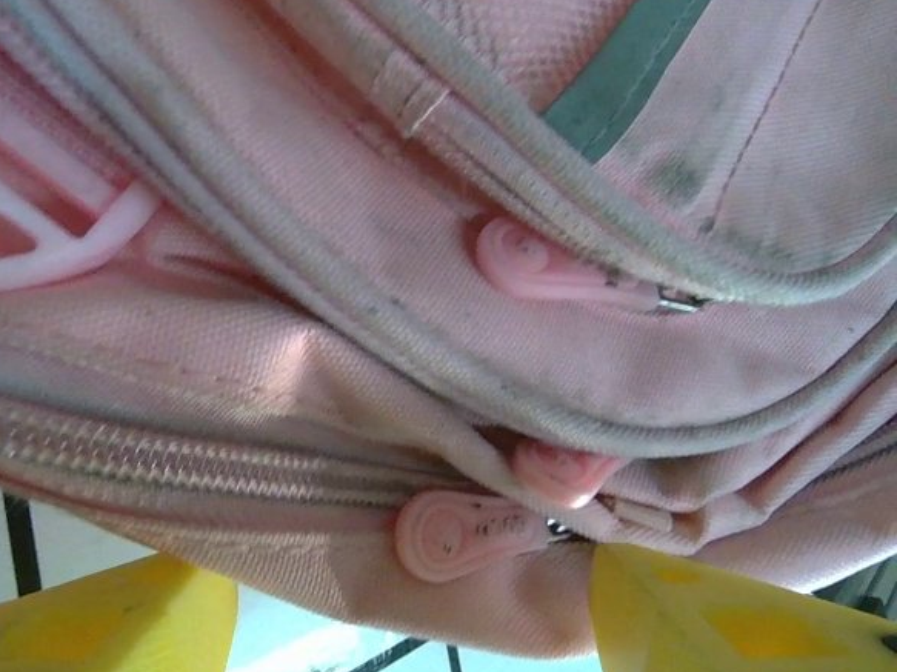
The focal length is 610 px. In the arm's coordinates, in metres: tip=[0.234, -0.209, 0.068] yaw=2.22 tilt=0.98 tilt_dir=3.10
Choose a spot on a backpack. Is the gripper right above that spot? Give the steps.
Backpack: pixel (543, 236)
Where the gripper would land: (411, 572)
Offset right in the image ~ 0.001 m
Offset up in the image ~ 0.048 m
Image right, in the arm's axes = (cos(yaw), sin(yaw)) = (cos(2.22), sin(2.22)) = (-0.605, 0.797)
Image up, in the arm's axes = (-sin(yaw), cos(yaw)) = (-0.797, -0.605)
Move = offset right * image right + offset up * image up = 0.001 * (-0.605, 0.797) + 0.048 * (-0.797, -0.605) = (-0.039, -0.028) m
Target = tip + move = (0.234, -0.209) + (-0.039, -0.028) = (0.195, -0.237) m
Length of the move = sqrt((-0.039)**2 + (-0.028)**2) = 0.048 m
Lined up (within 0.02 m)? 0.048 >= 0.02, so no
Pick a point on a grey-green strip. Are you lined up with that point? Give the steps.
Grey-green strip: pixel (608, 94)
Where the gripper would land: (411, 572)
Offset right in the image ~ 0.004 m
Offset up in the image ~ 0.066 m
Image right, in the arm's axes = (cos(yaw), sin(yaw)) = (cos(2.22), sin(2.22)) = (-0.605, 0.797)
Image up, in the arm's axes = (-sin(yaw), cos(yaw)) = (-0.797, -0.605)
Move = offset right * image right + offset up * image up = 0.004 * (-0.605, 0.797) + 0.066 * (-0.797, -0.605) = (-0.055, -0.037) m
Target = tip + move = (0.234, -0.209) + (-0.055, -0.037) = (0.179, -0.246) m
Length of the move = sqrt((-0.055)**2 + (-0.037)**2) = 0.066 m
Lined up (within 0.02 m)? 0.066 >= 0.02, so no
